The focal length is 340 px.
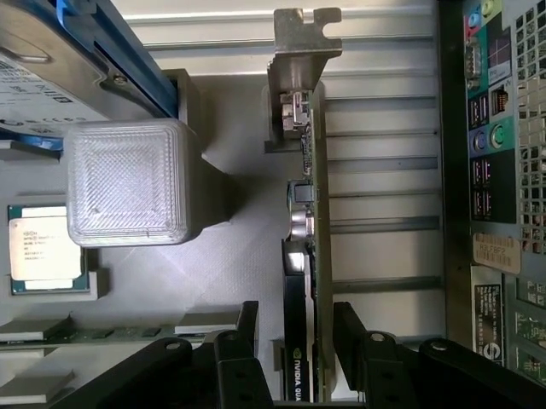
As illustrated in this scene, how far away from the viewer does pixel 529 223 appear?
154mm

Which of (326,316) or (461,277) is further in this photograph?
(461,277)

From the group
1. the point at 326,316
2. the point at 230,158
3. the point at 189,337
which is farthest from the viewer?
the point at 230,158

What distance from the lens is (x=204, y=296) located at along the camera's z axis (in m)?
0.21

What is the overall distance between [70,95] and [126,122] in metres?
0.08

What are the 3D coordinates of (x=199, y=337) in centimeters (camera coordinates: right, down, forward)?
(-4.3, 7.4, 19.2)

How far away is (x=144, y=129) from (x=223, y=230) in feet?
0.47

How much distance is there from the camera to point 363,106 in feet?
0.72

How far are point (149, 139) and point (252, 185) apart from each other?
5.48 inches

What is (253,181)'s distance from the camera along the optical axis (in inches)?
8.41

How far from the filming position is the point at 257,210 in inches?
8.42

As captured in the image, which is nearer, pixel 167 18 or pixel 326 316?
pixel 326 316

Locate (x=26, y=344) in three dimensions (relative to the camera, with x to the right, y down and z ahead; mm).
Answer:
(-141, 78, 190)

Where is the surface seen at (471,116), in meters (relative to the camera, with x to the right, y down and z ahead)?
(0.114, -0.053, 0.193)

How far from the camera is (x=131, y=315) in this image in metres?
0.21

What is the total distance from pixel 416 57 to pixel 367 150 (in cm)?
6.9

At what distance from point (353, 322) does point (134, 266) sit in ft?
0.48

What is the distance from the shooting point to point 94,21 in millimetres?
94

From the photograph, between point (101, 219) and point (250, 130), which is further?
point (250, 130)

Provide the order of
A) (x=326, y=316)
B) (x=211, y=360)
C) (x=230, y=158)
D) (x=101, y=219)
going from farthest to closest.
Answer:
(x=230, y=158)
(x=326, y=316)
(x=211, y=360)
(x=101, y=219)

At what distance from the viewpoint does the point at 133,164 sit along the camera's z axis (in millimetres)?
75

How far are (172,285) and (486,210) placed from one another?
190 mm

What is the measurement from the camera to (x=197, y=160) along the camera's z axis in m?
0.09
